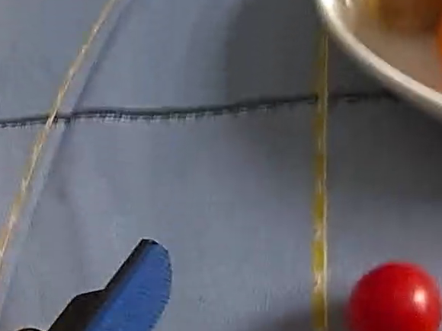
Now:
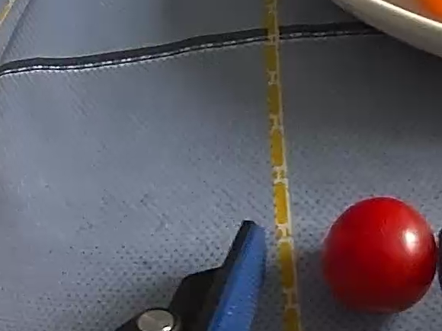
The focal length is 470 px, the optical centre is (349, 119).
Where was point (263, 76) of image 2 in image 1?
[311, 140]
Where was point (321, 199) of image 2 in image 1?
[354, 255]
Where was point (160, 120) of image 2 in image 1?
[219, 175]
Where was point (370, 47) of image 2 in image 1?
[409, 115]
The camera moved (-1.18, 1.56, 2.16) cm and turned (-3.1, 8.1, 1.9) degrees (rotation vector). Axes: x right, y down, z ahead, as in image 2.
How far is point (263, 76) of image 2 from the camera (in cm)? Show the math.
Same point in image 1: (311, 140)
Lens distortion: small
With the camera's turn undone = (311, 140) rotated by (3.1, -8.1, -1.9) degrees = (243, 117)
Parallax in y = 117 − 76 = 41 px
Pixels from centre = 117 − 119 = -2 px
Depth = (focal length × move down − pixels from centre × move ahead) ÷ parallax = (470 × 1.56 − (-2) × 2.16) ÷ 41 = (733.2 − (-4.32)) ÷ 41 = 737.52 ÷ 41 = 18.0 cm
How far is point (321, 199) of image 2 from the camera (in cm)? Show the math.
Same point in image 1: (354, 255)
Lens distortion: too large to triangulate
Estimated depth ≈ 14.5 cm
